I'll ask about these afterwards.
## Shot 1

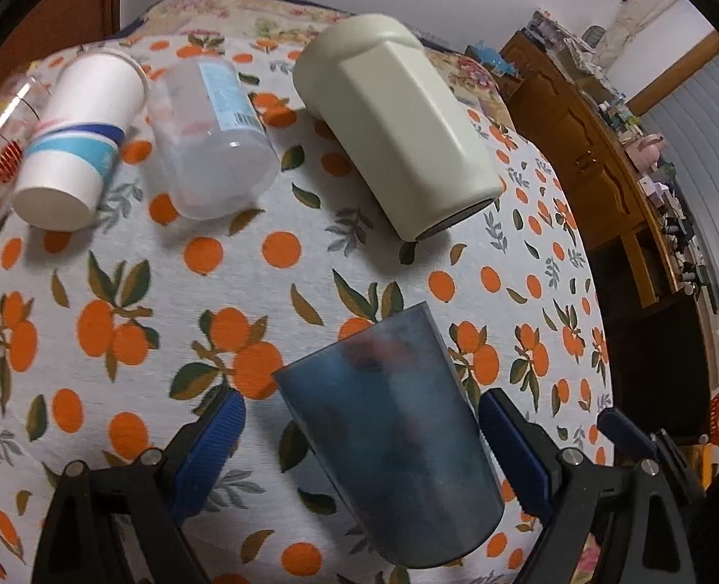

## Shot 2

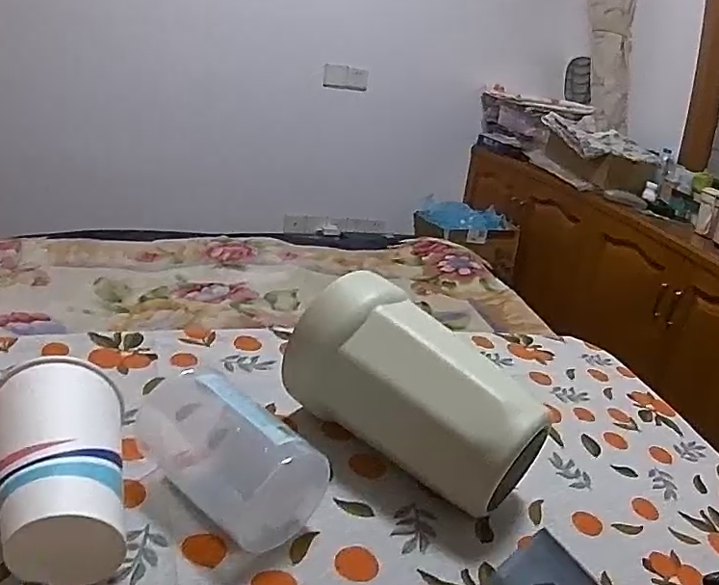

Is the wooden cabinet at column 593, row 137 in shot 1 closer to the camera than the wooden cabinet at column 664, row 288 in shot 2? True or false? True
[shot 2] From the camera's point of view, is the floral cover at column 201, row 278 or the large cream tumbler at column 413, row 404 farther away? floral cover
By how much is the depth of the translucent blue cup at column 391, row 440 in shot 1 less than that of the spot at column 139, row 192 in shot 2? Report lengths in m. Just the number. 2.002
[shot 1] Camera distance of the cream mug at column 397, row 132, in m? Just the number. 0.140
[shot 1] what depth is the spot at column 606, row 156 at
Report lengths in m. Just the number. 0.962
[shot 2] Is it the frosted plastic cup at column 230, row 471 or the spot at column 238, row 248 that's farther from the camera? spot at column 238, row 248
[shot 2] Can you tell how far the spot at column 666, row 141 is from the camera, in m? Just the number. 2.005
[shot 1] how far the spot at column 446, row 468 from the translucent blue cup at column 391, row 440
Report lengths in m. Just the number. 0.023
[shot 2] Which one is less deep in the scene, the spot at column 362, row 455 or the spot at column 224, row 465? spot at column 224, row 465
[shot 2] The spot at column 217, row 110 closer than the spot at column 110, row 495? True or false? False
